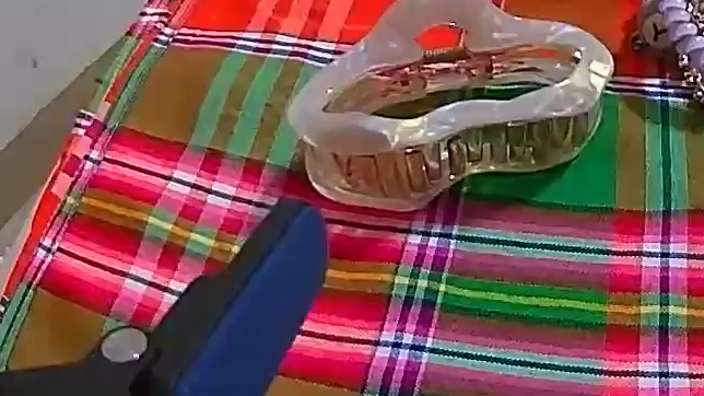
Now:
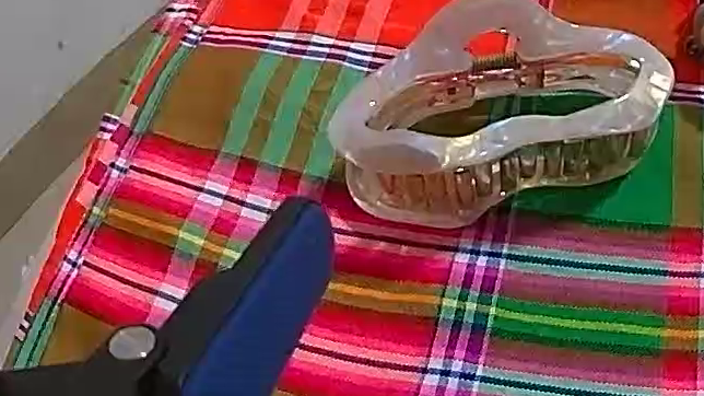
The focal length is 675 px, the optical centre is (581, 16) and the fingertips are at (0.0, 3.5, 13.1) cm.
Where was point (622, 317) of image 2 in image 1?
[567, 294]
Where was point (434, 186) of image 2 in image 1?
[386, 168]
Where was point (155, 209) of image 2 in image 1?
[126, 196]
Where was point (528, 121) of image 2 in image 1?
[474, 105]
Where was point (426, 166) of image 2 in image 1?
[377, 146]
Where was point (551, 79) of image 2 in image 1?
[499, 71]
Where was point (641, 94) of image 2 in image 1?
[580, 79]
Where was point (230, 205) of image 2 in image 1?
[197, 192]
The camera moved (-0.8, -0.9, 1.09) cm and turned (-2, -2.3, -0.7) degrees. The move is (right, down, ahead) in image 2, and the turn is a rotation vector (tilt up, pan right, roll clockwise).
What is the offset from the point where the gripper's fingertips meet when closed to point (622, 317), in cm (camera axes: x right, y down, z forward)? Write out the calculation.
Match in image 1: (567, 294)
Lens distortion: too large to triangulate
Depth ~ 15.7 cm
Right of the camera ~ 1.0 cm
Down from the camera ~ 7.6 cm
From the fingertips = (right, down, depth) - fingertips = (1.0, 7.6, 15.7) - (0.0, 3.5, 13.1) = (1.0, 4.1, 2.6) cm
Between the fingers? no
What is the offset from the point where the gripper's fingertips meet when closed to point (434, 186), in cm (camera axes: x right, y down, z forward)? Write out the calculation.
Match in image 1: (386, 168)
Lens distortion: small
With the camera's turn undone = (386, 168) rotated by (2, 2.3, 0.7) degrees = (415, 140)
Disparity in y = 140 - 186 = -46 px
Pixels from centre = 140 - 16 = 124 px
Depth = (focal length * move down - pixels from centre * move ahead) / disparity = (675 * (-0.9) - 124 * 1.09) / (-46) = (-607.5 - 135.16) / (-46) = -742.66 / (-46) = 16.1 cm
Right of the camera ~ -3.7 cm
Down from the camera ~ 4.3 cm
From the fingertips = (right, down, depth) - fingertips = (-3.7, 4.3, 16.1) - (0.0, 3.5, 13.1) = (-3.7, 0.8, 3.0) cm
Between the fingers? no
